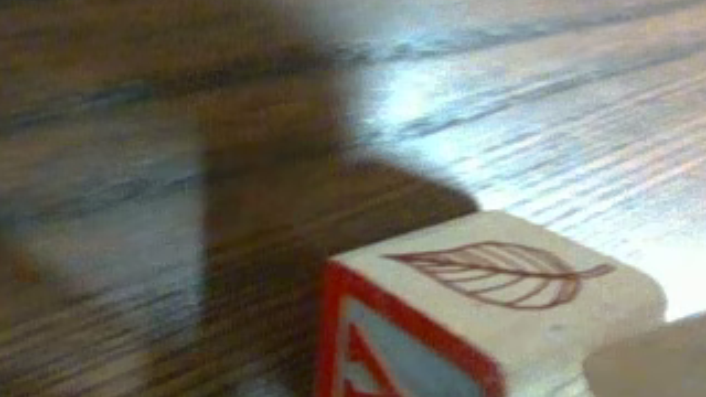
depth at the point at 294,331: 8.9 cm
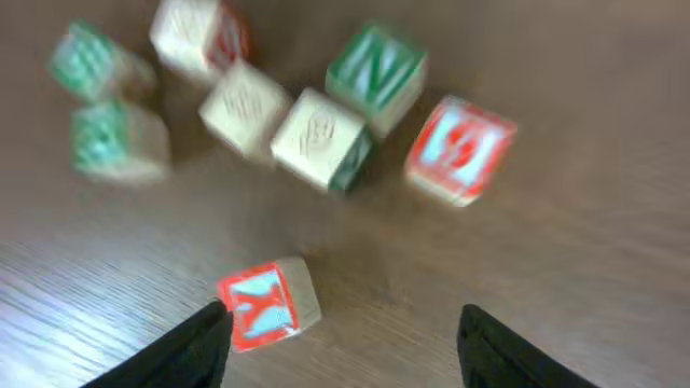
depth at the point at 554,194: 16.0 cm
